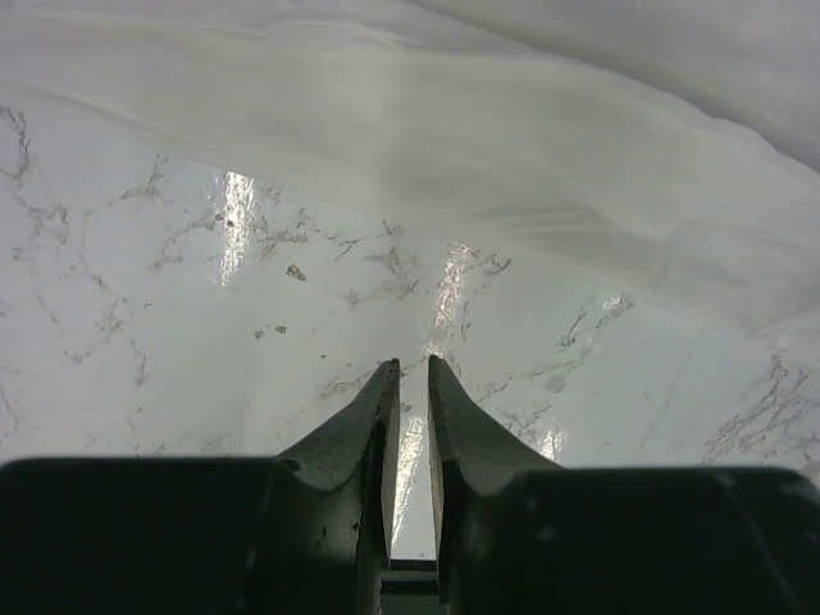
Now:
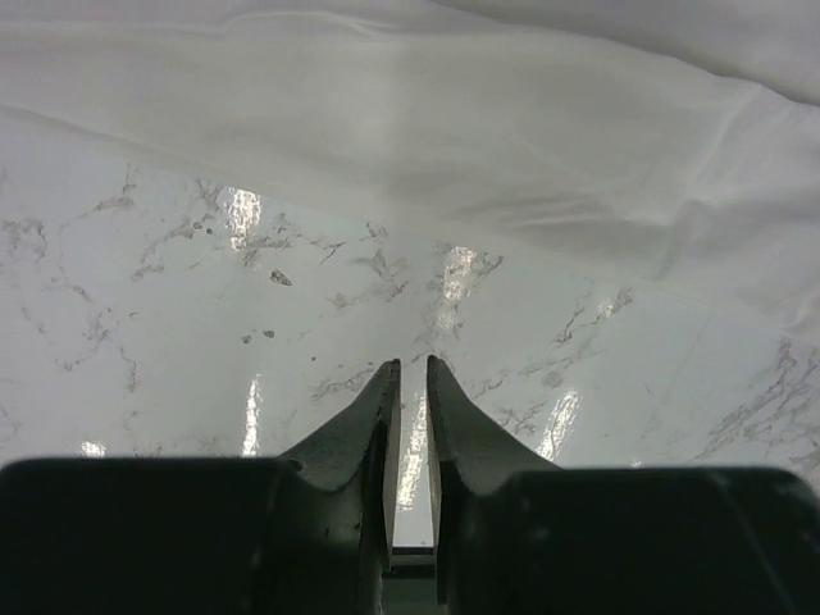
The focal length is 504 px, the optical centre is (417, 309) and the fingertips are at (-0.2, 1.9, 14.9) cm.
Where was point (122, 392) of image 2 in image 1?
[129, 387]
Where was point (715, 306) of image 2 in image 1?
[710, 317]
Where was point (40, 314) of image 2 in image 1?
[55, 303]
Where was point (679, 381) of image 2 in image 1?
[677, 388]
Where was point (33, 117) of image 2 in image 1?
[70, 104]
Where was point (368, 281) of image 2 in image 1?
[381, 278]
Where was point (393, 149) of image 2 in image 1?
[409, 152]
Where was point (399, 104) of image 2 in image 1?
[417, 111]
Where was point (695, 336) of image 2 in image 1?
[691, 344]
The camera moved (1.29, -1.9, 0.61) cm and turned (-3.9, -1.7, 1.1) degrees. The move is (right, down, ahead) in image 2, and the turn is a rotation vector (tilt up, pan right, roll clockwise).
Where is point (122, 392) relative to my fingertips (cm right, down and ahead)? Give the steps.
Match in image 1: (129, 387)
Lens distortion: small
Without the rotation = (129, 387) rotated by (3.9, 1.7, -1.1) degrees = (152, 356)
Parallax in y = 356 − 392 = -36 px
Pixels from centre = 356 − 309 = 47 px
Depth = (focal length × move down − pixels from centre × move ahead) ÷ parallax = (504 × (-1.9) − 47 × 0.61) ÷ (-36) = (-957.6 − 28.67) ÷ (-36) = -986.27 ÷ (-36) = 27.4 cm
Right of the camera ≈ -16.2 cm
Down from the camera ≈ 4.6 cm
From the fingertips = (right, down, depth) − fingertips = (-16.2, 4.6, 27.4) − (-0.2, 1.9, 14.9) = (-16.0, 2.7, 12.5) cm
Is that point where the fingertips would close? no
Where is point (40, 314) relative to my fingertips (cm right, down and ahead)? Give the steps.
Match in image 1: (55, 303)
Lens distortion: small
Without the rotation = (55, 303) rotated by (3.9, 1.7, -1.1) degrees = (76, 276)
Parallax in y = 276 − 314 = -38 px
Pixels from centre = 276 − 309 = -33 px
Depth = (focal length × move down − pixels from centre × move ahead) ÷ parallax = (504 × (-1.9) − (-33) × 0.61) ÷ (-38) = (-957.6 − (-20.13)) ÷ (-38) = -937.47 ÷ (-38) = 24.7 cm
Right of the camera ≈ -18.8 cm
Down from the camera ≈ 0.3 cm
From the fingertips = (right, down, depth) − fingertips = (-18.8, 0.3, 24.7) − (-0.2, 1.9, 14.9) = (-18.6, -1.6, 9.8) cm
Is that point where the fingertips would close? no
